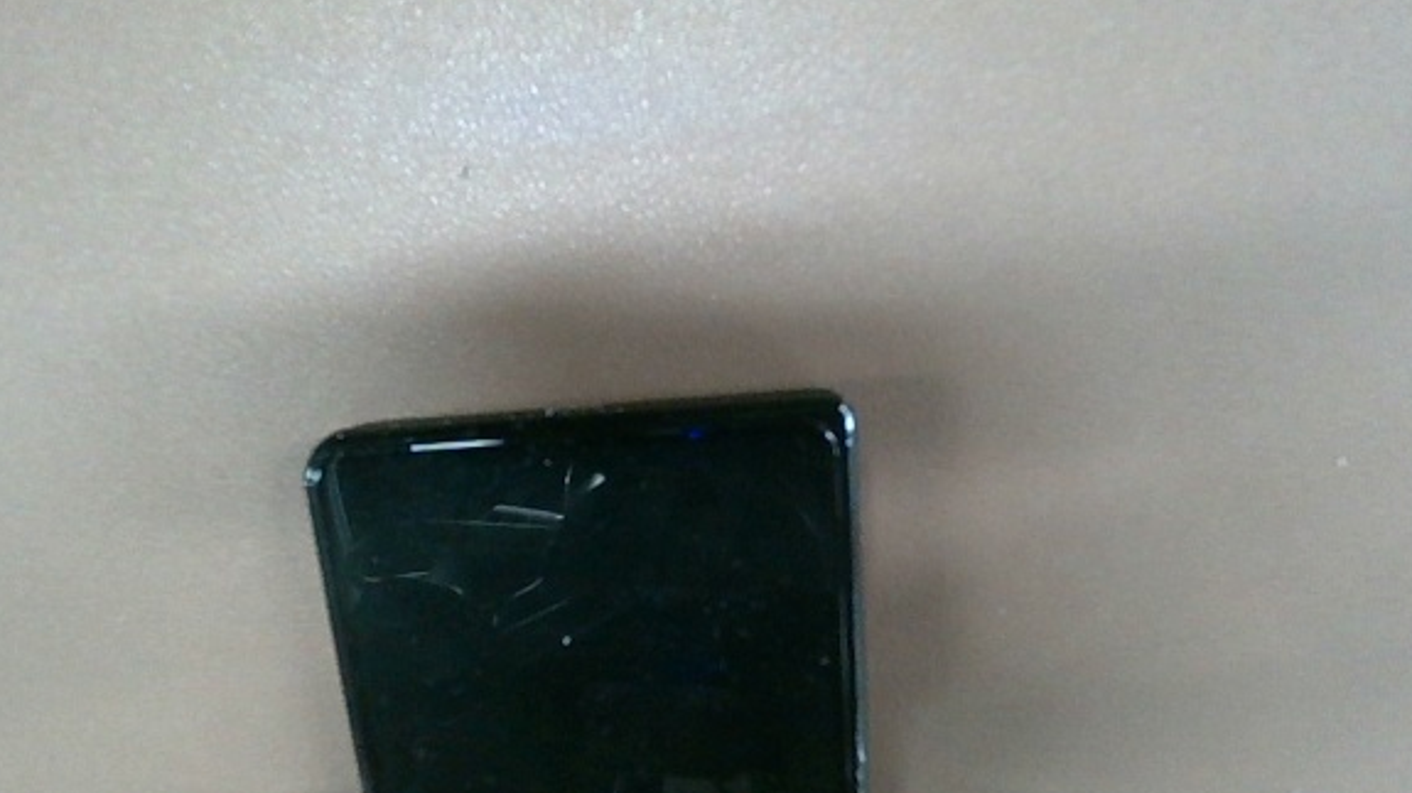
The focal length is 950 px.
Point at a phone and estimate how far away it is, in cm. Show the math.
Position in the image: (597, 615)
Edges: (362, 773), (861, 738)
Span in the image = √((861 − 362)² + (773 − 738)²) = 500 px
Real span ≈ 6.7 cm
Depth = focal length × real span ÷ span in the image = 950 × 6.7 ÷ 500 = 12.7 cm
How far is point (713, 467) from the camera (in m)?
0.118
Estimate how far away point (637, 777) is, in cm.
12.8
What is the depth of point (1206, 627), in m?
0.139
